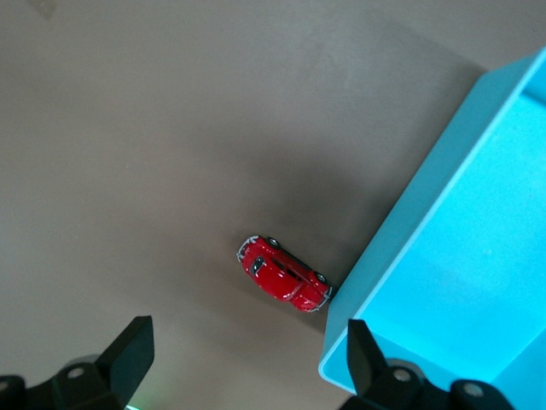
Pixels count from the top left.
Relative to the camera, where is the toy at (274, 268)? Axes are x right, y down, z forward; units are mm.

(-1, 68, 359)

